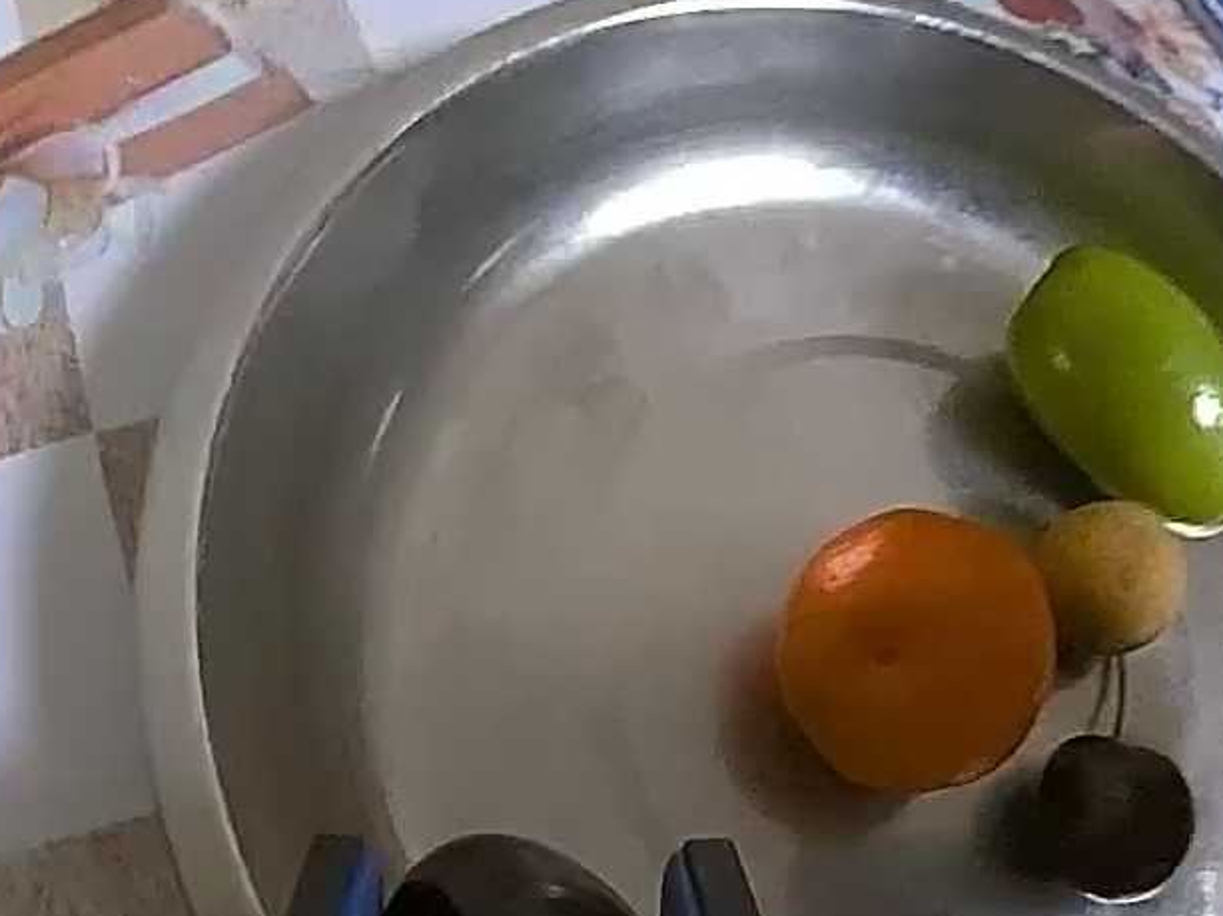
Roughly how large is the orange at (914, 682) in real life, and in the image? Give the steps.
True size ≈ 3.8 cm
Opposite edges: (914, 509), (914, 791)
Apparent size = 791 - 509 = 282 px
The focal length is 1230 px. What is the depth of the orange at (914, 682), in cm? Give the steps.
Distance = focal length × true size / apparent size = 1230 × 3.8 / 282 = 16.6 cm
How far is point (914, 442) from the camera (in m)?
0.20
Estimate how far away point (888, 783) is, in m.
0.16
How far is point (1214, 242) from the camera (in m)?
0.21
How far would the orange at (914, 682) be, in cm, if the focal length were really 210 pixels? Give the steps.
Distance = focal length × true size / apparent size = 210 × 3.8 / 282 = 2.8 cm
